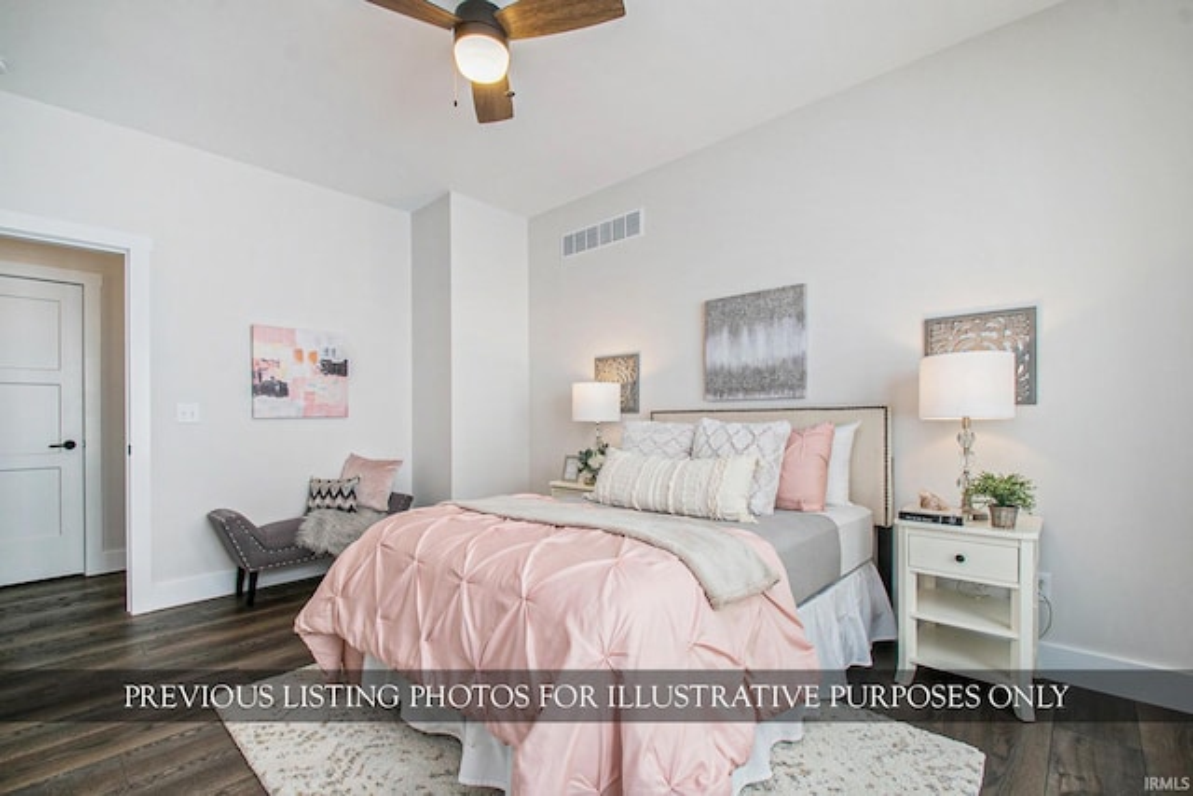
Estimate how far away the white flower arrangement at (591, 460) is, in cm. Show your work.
Opposite edges: (598, 440), (581, 482)
Real span ≈ 31.9 cm
Span in pixels = √((598 - 581)² + (482 - 440)²) = 45 px
Focal length ≈ 550 px
Distance from the camera = focal length × real span / span in pixels = 550 × 31.9 / 45 = 389.9 cm
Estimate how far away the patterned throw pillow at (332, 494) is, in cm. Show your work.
Opposite edges: (307, 495), (357, 494)
Real span ≈ 35.4 cm
Span in pixels = √((357 - 307)² + (495 - 494)²) = 50 px
Distance from the camera = focal length × real span / span in pixels = 550 × 35.4 / 50 = 389.4 cm
